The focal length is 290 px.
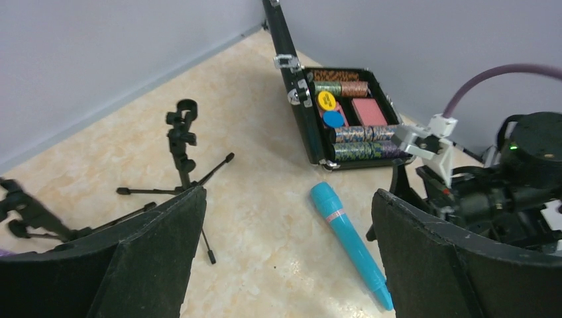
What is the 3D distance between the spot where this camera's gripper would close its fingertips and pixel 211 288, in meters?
0.363

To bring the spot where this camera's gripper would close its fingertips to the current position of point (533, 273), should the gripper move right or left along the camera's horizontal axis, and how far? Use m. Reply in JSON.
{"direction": "right", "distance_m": 0.045}

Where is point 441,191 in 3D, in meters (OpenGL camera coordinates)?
(0.160, -0.033, -0.293)

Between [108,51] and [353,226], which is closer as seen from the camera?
[353,226]

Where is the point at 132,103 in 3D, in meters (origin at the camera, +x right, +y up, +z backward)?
(-0.333, 0.122, -0.620)

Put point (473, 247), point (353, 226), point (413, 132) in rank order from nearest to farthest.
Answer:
1. point (473, 247)
2. point (413, 132)
3. point (353, 226)

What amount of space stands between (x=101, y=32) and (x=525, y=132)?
0.651 metres

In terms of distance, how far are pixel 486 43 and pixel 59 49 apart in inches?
32.22

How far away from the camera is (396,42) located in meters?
0.711

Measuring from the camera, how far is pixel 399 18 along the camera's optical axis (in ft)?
2.204

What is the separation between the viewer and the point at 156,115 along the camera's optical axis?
0.612 meters

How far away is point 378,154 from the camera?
1.971 feet

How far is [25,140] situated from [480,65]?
0.936 meters

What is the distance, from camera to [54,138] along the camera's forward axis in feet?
1.813

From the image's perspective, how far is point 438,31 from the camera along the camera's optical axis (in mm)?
638

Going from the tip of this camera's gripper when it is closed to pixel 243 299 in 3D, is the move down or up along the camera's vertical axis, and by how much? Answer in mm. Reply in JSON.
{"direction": "down", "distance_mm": 197}

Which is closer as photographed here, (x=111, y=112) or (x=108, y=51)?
(x=108, y=51)

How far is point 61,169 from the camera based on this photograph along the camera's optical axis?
51.1 centimetres

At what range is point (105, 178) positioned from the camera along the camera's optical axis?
0.513 meters

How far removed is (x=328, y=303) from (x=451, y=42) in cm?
60.7

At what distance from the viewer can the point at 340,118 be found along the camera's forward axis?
0.661 meters

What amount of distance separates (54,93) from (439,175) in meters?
0.642

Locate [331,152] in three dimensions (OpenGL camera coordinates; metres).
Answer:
(0.093, 0.014, -0.581)

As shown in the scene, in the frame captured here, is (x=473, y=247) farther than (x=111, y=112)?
No

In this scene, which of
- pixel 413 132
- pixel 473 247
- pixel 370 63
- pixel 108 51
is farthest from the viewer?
pixel 370 63

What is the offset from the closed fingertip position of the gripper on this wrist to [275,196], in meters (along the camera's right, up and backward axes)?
(-0.020, -0.052, -0.400)
